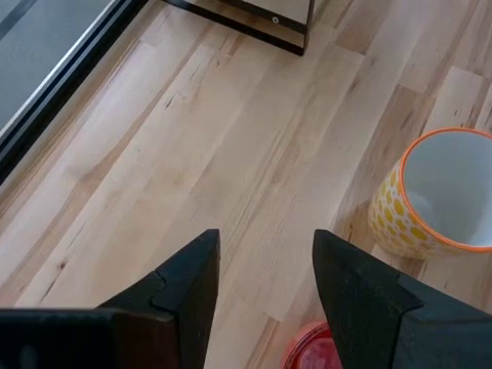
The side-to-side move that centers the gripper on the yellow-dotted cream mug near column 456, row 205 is 0.170 m to the right.
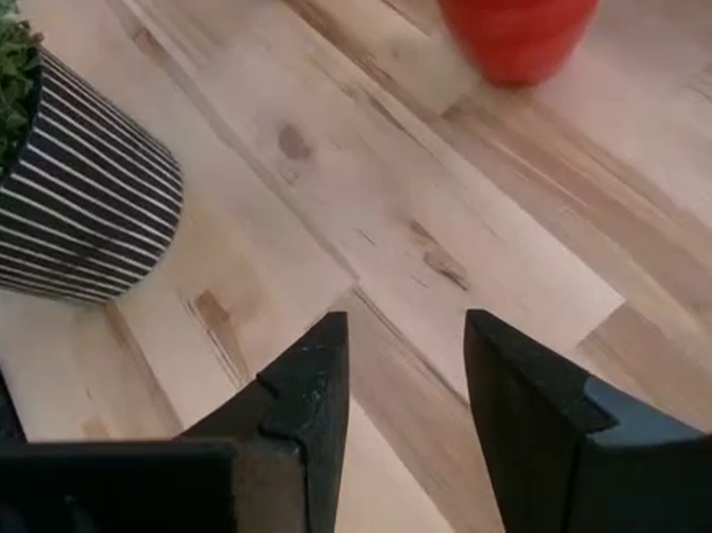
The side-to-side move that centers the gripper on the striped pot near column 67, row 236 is 0.166 m to the left.
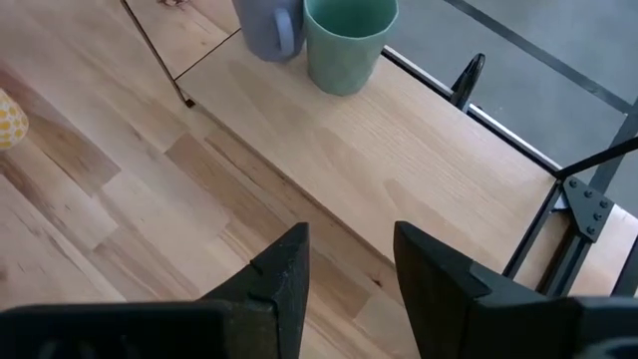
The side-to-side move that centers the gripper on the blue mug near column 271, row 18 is 0.062 m to the left.
